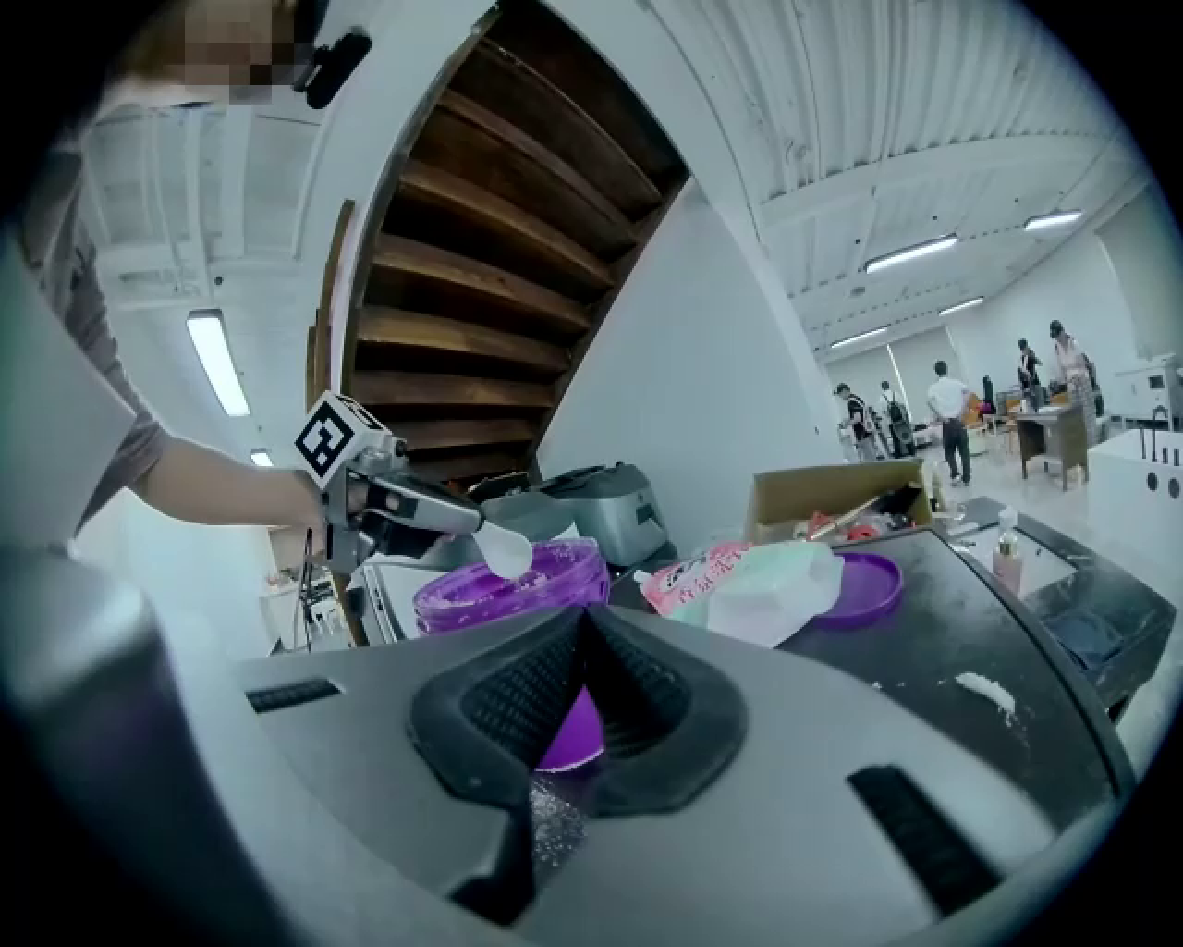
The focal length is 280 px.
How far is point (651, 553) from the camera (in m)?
1.175
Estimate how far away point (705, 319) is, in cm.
123.4
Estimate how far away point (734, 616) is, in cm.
23.8
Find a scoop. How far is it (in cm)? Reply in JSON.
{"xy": [503, 546], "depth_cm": 25.4}
